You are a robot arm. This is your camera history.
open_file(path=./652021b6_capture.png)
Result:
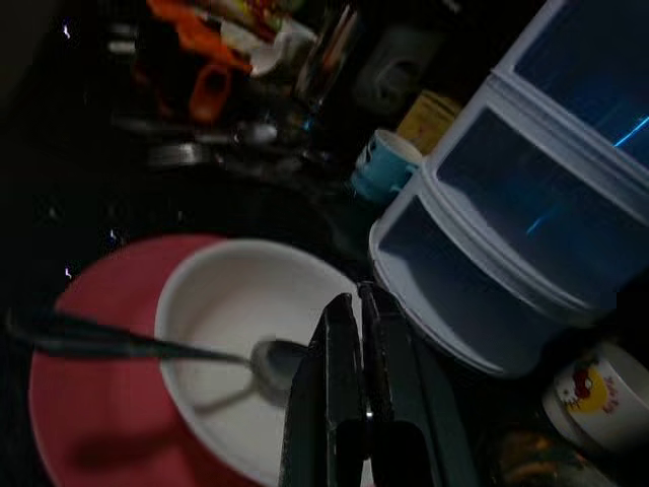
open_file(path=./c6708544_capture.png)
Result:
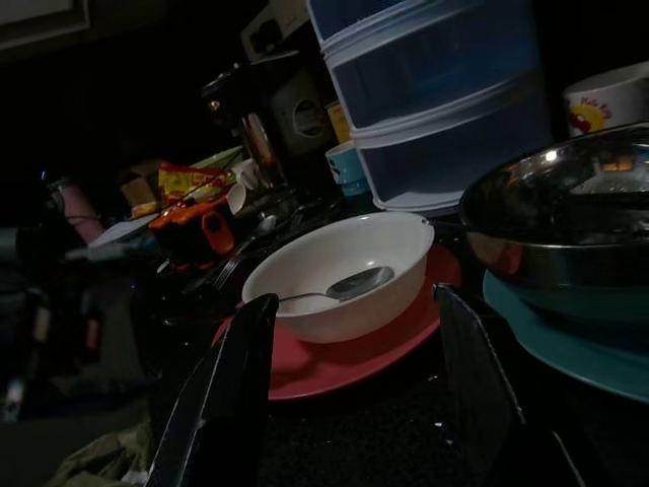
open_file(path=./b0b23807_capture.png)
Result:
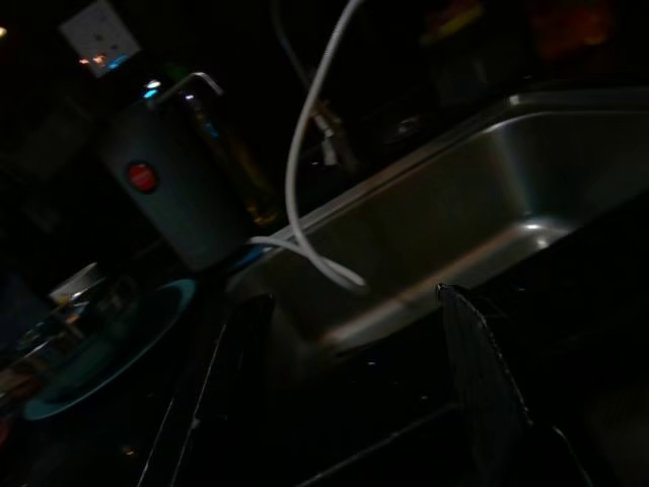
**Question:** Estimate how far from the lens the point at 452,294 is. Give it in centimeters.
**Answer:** 10.1 cm.

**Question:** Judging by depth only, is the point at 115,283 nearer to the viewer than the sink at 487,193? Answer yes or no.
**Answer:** Yes.

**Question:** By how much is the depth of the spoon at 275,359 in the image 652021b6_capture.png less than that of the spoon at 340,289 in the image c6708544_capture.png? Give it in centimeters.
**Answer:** 11.8 cm.

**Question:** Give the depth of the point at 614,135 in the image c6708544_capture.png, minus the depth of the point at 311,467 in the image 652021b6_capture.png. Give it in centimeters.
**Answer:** 19.6 cm.

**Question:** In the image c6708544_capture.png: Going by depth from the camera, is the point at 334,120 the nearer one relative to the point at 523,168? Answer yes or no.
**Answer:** No.

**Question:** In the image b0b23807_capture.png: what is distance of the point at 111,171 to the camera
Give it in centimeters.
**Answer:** 51.2 cm.

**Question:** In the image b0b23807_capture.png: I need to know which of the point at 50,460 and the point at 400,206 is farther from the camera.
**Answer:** The point at 400,206.

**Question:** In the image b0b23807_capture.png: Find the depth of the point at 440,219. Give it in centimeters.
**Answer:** 54.0 cm.

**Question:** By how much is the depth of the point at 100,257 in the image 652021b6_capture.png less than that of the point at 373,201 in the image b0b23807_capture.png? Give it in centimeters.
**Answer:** 26.7 cm.

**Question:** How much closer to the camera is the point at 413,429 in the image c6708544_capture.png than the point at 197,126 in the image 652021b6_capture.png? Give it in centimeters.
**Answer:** 23.3 cm.

